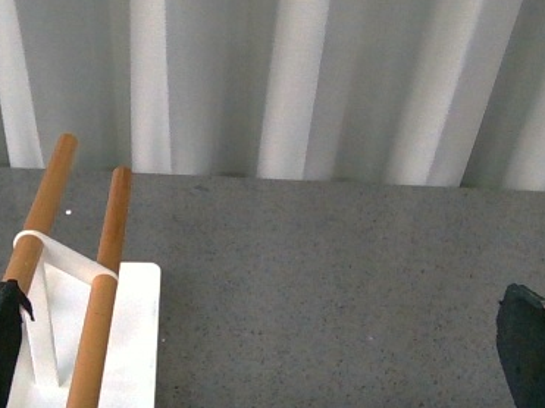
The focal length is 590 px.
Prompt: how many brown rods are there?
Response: there are two brown rods.

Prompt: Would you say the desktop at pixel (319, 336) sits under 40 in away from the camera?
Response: Yes

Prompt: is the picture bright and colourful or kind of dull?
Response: it's kind of dull, with muted, mostly grey tones.

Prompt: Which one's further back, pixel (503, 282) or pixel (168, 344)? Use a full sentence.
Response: Of pixel (503, 282) and pixel (168, 344), the camera is farther from pixel (503, 282).

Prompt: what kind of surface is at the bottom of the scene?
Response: a dark grey speckled surface

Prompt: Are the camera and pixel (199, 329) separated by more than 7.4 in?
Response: Yes

